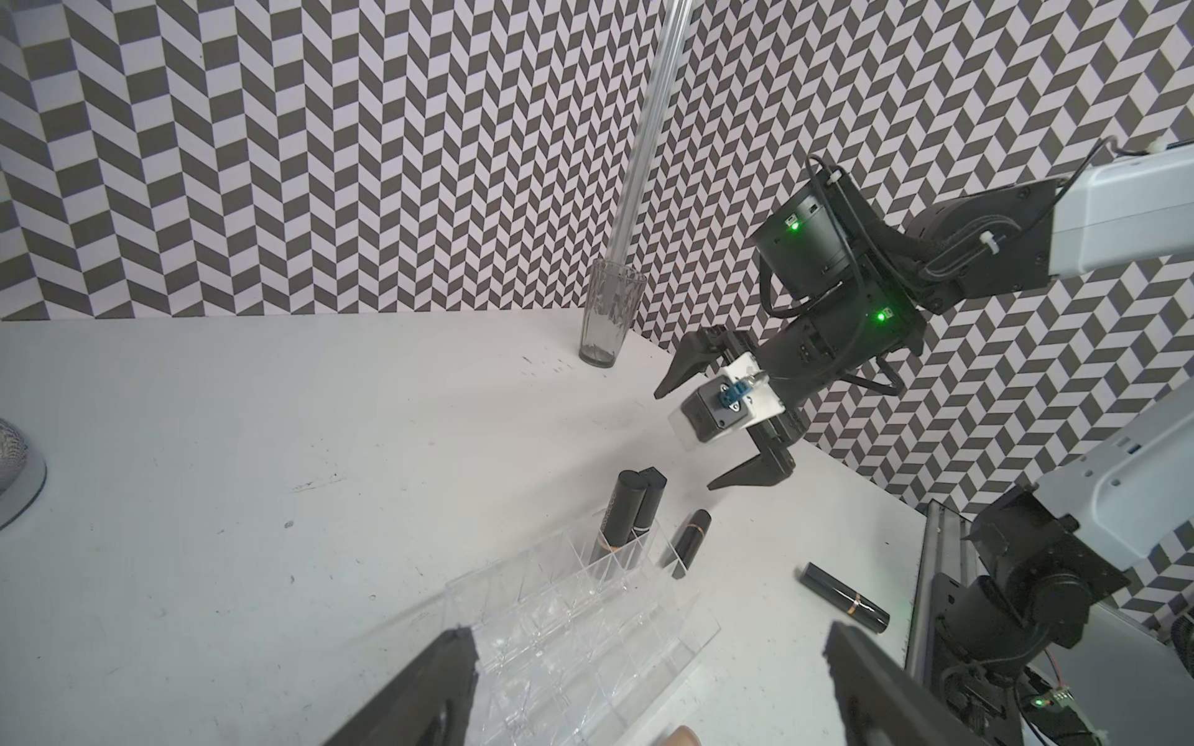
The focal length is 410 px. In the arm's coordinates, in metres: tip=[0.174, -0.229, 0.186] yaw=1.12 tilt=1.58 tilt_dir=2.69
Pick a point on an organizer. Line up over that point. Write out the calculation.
Organizer: at (583, 620)
Where the gripper would land: below the image
Gap right in the image ≈ 0.021 m
Gap up in the image ≈ 0.134 m
Image right, in the arm's axes = (cos(yaw), sin(yaw)) = (cos(1.12), sin(1.12)) = (0.436, 0.900)
Image up, in the arm's axes = (-sin(yaw), cos(yaw)) = (-0.900, 0.436)
Move = gap right × image right + gap up × image up = 0.021 × (0.436, 0.900) + 0.134 × (-0.900, 0.436) = (-0.111, 0.077) m
New position = tip + move = (0.174, -0.229) + (-0.111, 0.077) = (0.063, -0.152) m
Length of the move = √((-0.111)² + 0.077²) = 0.135 m
Lined up to begin with (within 0.02 m)? 0.135 ≥ 0.02, so no
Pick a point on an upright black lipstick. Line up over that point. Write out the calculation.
Upright black lipstick: at (617, 517)
Where the gripper would land: below the image
Gap right in the image ≈ 0.030 m
Gap up in the image ≈ 0.180 m
Image right, in the arm's axes = (cos(yaw), sin(yaw)) = (cos(1.12), sin(1.12)) = (0.436, 0.900)
Image up, in the arm's axes = (-sin(yaw), cos(yaw)) = (-0.900, 0.436)
Move = gap right × image right + gap up × image up = 0.030 × (0.436, 0.900) + 0.180 × (-0.900, 0.436) = (-0.149, 0.105) m
New position = tip + move = (0.174, -0.229) + (-0.149, 0.105) = (0.025, -0.124) m
Length of the move = √((-0.149)² + 0.105²) = 0.182 m
Lined up to begin with (within 0.02 m)? 0.182 ≥ 0.02, so no
